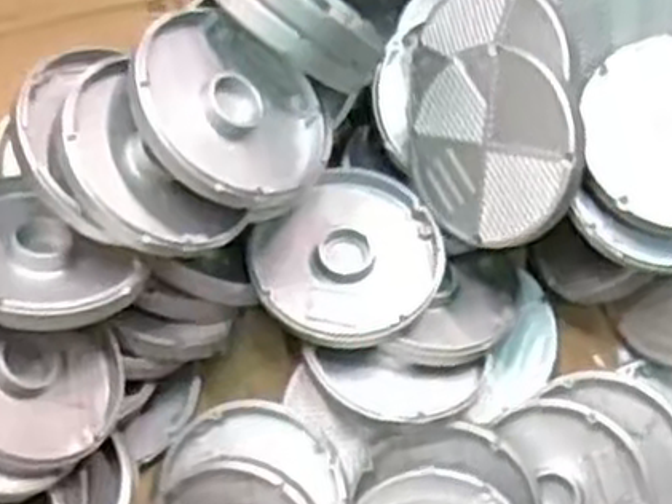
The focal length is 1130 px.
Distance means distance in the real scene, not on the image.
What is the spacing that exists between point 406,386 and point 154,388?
0.186 meters

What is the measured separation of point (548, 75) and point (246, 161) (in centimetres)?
21.0

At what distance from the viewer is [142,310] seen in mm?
799

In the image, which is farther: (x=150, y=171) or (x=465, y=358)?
(x=465, y=358)

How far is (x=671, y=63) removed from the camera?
0.781m

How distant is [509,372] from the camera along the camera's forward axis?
2.849 ft

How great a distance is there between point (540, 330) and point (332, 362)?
173mm

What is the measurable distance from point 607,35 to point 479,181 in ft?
0.451

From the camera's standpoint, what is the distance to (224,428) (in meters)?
0.870

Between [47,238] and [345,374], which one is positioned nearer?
[47,238]

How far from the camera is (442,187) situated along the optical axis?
826 millimetres

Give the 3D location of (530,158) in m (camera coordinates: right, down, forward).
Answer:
(0.133, -0.064, 0.771)

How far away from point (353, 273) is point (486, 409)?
5.93 inches

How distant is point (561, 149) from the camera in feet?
2.473

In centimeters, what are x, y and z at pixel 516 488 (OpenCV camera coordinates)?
(12.9, 17.0, 81.1)

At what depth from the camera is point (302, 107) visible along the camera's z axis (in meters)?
0.791

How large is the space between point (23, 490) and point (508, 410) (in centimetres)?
36.0

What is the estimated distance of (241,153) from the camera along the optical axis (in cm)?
73.2

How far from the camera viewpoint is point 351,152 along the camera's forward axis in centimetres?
90.2

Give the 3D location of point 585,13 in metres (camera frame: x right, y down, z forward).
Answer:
(0.175, -0.168, 0.796)
